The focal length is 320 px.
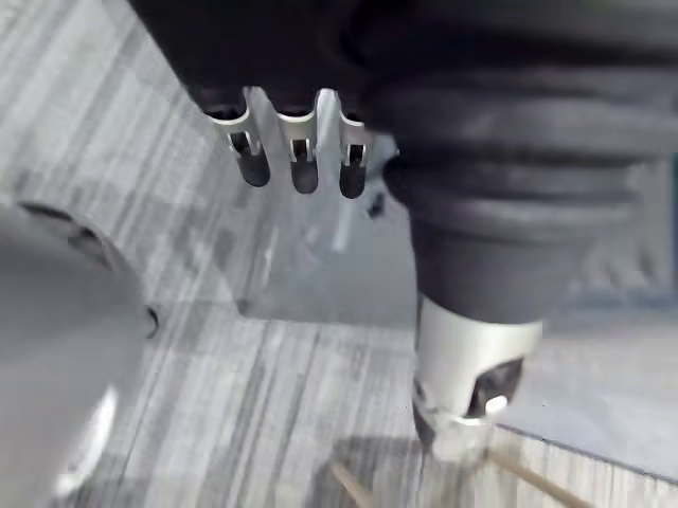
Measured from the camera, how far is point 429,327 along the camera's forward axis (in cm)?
8.7

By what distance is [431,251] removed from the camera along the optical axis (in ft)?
0.229

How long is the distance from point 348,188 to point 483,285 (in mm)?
99

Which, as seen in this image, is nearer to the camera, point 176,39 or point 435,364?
point 176,39

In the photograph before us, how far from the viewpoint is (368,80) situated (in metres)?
0.061

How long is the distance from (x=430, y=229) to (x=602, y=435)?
0.635 meters

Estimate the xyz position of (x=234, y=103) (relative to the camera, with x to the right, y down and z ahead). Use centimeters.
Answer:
(-3.5, -5.0, 10.0)

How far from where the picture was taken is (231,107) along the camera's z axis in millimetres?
104

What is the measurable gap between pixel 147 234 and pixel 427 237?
0.608 meters

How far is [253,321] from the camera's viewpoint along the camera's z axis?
0.604m

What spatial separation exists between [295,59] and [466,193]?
1.67 inches

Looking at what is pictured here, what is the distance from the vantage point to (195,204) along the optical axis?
0.589 meters

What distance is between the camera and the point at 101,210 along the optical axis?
531 mm

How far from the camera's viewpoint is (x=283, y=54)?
0.062m

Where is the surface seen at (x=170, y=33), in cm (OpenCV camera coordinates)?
(-3.7, -4.8, 6.6)

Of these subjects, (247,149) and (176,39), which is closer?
(176,39)

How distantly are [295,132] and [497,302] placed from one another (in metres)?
0.104

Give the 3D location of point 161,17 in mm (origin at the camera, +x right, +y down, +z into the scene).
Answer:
(-37, -49, 64)

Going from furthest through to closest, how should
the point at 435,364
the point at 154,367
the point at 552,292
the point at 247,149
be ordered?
the point at 154,367 > the point at 247,149 > the point at 435,364 > the point at 552,292

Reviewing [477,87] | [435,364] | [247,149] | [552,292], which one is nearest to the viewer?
[477,87]

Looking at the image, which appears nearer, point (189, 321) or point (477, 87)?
point (477, 87)

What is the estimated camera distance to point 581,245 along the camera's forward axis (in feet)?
0.202

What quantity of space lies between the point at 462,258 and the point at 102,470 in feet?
2.231
